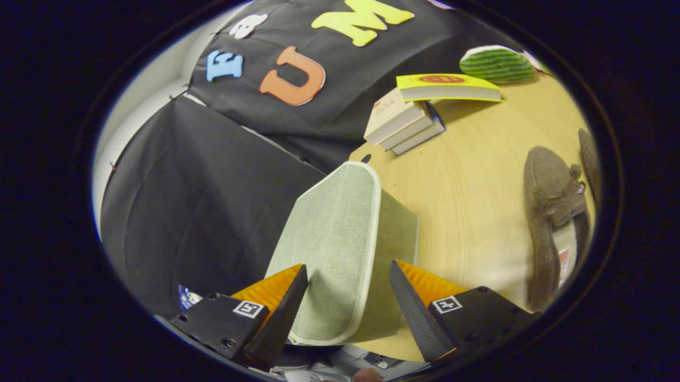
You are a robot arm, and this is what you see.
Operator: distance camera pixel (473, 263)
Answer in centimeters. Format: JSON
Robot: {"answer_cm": 15.9}
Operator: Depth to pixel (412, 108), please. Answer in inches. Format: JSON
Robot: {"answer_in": 12.4}
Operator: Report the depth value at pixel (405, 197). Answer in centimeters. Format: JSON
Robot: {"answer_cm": 35.8}
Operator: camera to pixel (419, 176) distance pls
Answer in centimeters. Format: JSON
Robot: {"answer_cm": 35.4}
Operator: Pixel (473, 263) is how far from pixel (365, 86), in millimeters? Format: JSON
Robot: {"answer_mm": 696}
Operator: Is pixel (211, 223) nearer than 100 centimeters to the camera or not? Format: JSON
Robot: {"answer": true}
